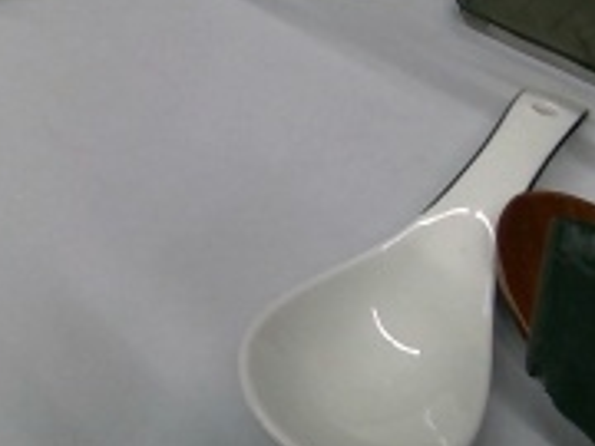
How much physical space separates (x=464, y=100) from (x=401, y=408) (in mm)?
101

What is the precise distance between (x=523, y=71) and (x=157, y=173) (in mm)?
109

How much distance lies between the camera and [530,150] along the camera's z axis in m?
0.177

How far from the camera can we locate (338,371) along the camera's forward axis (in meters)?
0.141

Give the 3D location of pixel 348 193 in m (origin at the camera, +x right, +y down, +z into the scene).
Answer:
(0.012, -0.007, 0.181)

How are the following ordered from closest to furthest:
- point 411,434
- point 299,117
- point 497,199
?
1. point 411,434
2. point 497,199
3. point 299,117

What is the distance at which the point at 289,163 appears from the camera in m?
0.186

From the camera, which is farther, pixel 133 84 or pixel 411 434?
pixel 133 84

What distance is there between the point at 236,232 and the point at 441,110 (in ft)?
0.229

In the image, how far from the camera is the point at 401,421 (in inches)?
5.19

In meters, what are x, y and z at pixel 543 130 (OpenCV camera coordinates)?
(0.057, -0.022, 0.183)

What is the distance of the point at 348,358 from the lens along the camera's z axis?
0.471ft

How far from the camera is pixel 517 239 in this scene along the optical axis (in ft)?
0.515

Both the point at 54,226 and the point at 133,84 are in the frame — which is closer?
the point at 54,226

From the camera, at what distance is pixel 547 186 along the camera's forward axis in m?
0.189

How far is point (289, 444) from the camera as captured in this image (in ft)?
0.379
